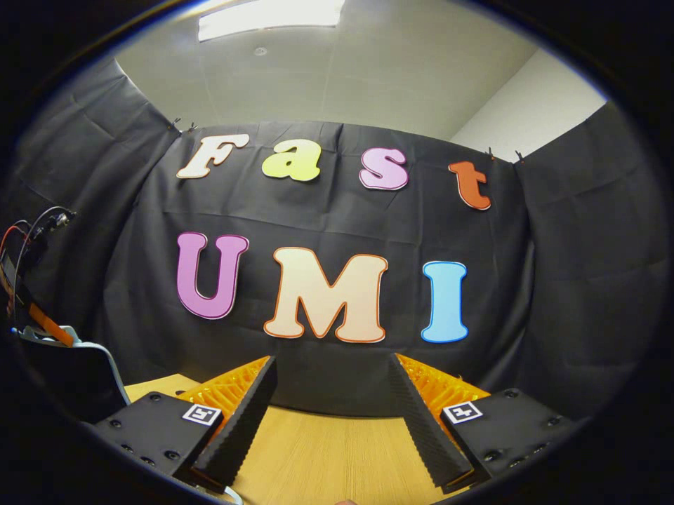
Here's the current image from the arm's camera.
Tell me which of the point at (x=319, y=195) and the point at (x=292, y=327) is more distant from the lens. point at (x=319, y=195)
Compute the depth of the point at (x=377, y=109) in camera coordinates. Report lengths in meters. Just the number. 1.937
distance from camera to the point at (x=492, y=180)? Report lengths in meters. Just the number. 0.885
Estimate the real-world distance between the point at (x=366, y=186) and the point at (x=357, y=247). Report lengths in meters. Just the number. 0.291
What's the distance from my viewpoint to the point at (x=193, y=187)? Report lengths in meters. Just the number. 0.787
